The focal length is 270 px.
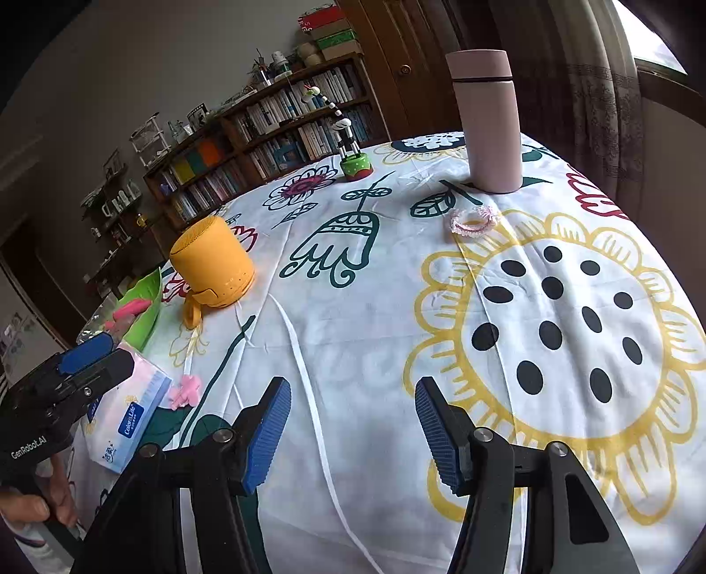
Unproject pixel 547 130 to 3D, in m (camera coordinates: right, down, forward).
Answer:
(0.941, -0.885, 0.854)

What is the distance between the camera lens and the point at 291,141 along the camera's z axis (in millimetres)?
1283

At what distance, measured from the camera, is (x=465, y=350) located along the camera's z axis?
150mm

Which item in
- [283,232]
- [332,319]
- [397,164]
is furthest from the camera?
[397,164]

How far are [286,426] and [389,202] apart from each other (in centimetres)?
25.1

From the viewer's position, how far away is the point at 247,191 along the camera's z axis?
1.47m

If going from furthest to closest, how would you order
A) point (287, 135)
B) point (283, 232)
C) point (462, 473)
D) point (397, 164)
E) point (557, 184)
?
point (287, 135), point (397, 164), point (283, 232), point (557, 184), point (462, 473)

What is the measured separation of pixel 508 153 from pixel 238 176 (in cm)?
166.5

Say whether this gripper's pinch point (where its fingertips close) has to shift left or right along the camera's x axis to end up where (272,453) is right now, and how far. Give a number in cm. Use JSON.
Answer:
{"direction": "left", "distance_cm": 3.2}

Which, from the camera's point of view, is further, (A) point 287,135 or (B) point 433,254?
(A) point 287,135

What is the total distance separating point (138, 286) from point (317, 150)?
128.2cm

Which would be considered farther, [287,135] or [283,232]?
[287,135]

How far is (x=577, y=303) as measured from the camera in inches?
5.32

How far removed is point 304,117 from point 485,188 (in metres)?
1.34

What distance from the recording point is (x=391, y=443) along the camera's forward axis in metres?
0.13

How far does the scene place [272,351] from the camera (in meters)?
0.20

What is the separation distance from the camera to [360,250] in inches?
9.75

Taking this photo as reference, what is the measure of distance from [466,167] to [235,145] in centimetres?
146.5

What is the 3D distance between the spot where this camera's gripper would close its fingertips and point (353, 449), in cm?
3.9

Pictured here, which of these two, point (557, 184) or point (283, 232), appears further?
point (283, 232)

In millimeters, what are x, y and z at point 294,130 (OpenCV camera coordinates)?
(-335, -1000, 1239)

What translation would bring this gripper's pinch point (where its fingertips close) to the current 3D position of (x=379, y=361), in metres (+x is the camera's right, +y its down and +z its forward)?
(0.014, -0.005, 0.037)

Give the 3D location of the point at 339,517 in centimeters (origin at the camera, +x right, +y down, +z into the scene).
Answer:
(-0.8, 10.5, 11.0)

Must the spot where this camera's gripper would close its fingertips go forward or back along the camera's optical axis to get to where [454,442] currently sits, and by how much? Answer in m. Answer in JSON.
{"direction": "back", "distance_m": 0.056}

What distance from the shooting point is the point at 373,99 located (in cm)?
105.0

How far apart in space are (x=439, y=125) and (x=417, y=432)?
1.68m

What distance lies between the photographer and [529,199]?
0.723 ft
